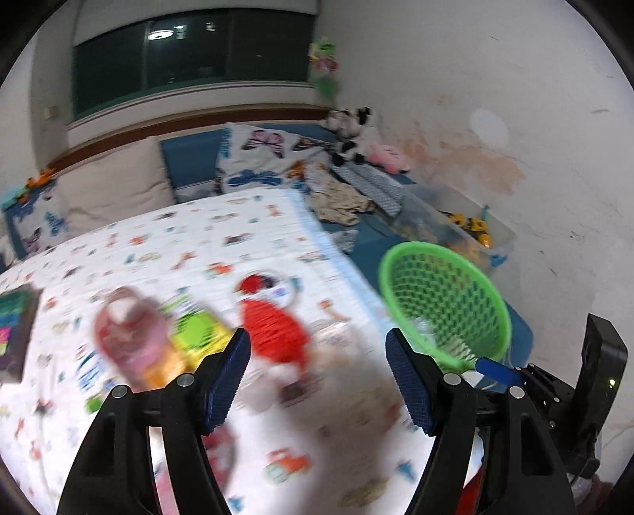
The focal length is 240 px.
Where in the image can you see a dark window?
(190, 60)

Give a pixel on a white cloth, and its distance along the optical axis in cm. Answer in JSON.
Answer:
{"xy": [246, 234], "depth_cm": 43.8}

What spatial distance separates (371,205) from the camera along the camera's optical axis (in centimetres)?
112.9

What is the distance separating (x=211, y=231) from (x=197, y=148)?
0.87 meters

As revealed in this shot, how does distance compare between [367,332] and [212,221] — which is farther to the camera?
[212,221]

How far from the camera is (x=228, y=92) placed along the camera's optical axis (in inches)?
54.95

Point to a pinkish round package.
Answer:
(123,329)

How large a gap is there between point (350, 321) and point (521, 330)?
33.89 inches

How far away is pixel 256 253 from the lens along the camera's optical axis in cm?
39.8

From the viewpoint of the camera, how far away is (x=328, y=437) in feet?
0.66

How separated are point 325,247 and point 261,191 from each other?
261mm

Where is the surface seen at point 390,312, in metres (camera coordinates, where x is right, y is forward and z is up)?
(0.103, 0.328, -0.060)

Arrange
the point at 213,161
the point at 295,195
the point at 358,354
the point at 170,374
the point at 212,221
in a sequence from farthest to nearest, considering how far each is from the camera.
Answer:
the point at 213,161 > the point at 295,195 > the point at 212,221 > the point at 358,354 > the point at 170,374

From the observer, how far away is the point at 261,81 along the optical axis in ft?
4.85

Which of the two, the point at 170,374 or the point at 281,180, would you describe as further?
the point at 281,180

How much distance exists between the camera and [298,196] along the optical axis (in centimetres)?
56.8

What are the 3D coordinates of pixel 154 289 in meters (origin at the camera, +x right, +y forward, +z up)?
(-0.247, 0.313, -0.030)

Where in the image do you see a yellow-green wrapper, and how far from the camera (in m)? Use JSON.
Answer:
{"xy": [196, 331], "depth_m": 0.227}

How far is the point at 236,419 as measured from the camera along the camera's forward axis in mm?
204

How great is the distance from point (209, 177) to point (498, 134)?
1.33 meters

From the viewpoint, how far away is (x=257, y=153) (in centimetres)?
106.2

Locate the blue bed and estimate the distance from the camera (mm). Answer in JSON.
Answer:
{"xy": [190, 163], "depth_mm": 1020}
